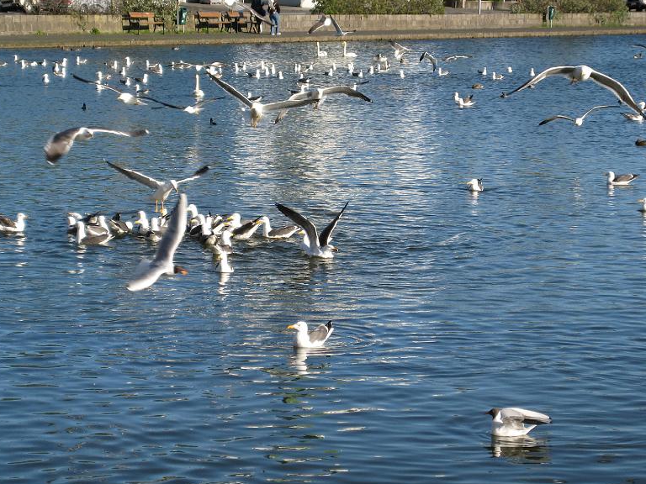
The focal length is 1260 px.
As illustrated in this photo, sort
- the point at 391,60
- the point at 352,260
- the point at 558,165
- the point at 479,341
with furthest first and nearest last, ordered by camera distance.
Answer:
the point at 391,60 > the point at 558,165 > the point at 352,260 > the point at 479,341

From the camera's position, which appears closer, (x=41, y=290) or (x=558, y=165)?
(x=41, y=290)

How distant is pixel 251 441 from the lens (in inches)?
423

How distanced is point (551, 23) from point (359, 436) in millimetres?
70913

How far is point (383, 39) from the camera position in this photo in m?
65.8

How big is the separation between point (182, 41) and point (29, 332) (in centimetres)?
4383

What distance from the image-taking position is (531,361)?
13.0m

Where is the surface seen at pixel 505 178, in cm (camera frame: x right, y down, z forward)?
(371, -129, 2562)

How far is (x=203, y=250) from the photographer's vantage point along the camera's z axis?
59.3 feet

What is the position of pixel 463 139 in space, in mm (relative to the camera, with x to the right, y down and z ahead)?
(3539, -2584, 31872)

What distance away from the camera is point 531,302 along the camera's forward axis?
15602mm

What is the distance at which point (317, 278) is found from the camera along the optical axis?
16.6 meters

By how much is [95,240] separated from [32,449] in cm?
808

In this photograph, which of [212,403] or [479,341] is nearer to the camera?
[212,403]

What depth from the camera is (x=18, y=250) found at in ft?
59.5

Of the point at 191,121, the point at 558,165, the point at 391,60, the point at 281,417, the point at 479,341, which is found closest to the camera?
the point at 281,417

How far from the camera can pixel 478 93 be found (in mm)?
44001

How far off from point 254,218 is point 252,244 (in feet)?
7.17

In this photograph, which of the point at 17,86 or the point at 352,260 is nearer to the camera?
the point at 352,260

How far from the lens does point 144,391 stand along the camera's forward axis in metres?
11.8

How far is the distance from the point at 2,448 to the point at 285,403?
2.64m

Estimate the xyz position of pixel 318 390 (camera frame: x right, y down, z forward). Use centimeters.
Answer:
(-4, 142, 1203)

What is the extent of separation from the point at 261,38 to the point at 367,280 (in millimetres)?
45453
